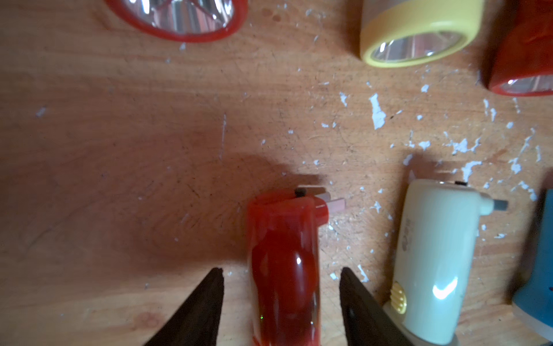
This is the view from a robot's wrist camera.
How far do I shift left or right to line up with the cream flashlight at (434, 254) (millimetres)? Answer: 91 to the right
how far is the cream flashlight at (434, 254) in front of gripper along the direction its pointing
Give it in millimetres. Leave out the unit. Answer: 18
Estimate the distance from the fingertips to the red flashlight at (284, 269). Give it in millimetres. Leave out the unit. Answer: 19
